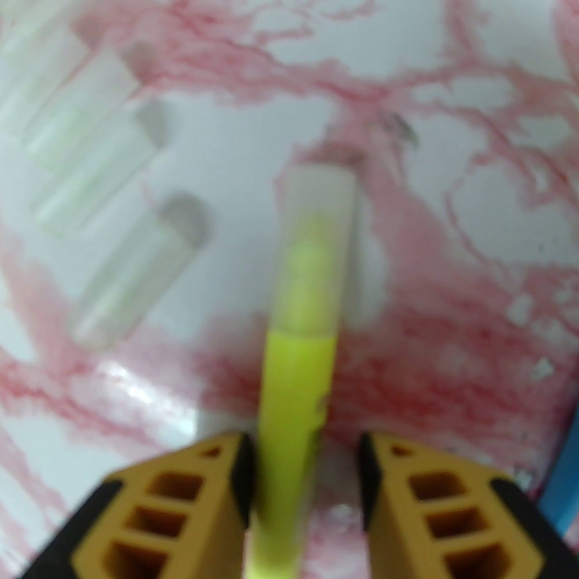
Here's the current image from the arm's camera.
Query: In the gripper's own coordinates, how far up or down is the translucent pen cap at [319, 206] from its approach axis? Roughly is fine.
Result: up 5 centimeters
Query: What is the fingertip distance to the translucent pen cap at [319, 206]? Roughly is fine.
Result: about 6 centimeters
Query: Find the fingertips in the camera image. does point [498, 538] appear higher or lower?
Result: lower
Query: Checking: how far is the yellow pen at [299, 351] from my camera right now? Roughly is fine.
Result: about 8 centimeters
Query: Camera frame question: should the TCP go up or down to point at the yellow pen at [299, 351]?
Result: up
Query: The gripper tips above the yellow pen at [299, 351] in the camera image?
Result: no
